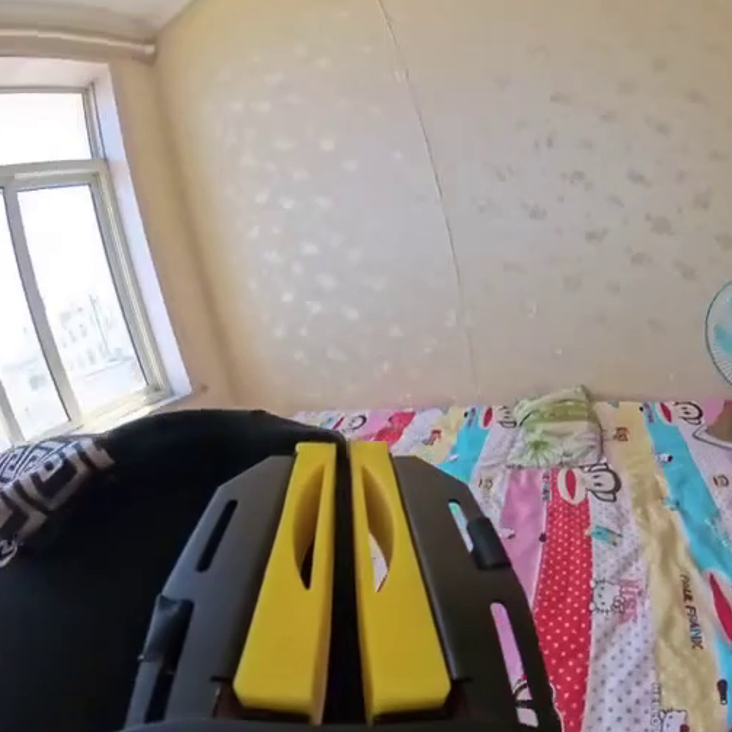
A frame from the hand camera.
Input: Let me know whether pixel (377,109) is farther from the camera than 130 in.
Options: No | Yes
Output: No
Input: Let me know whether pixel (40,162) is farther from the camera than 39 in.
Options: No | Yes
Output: Yes
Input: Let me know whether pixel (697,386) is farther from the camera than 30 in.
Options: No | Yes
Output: Yes
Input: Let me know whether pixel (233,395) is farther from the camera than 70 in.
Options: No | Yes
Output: Yes
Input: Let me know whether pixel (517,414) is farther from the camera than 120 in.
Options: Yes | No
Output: No
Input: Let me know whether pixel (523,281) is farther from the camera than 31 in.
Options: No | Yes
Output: Yes
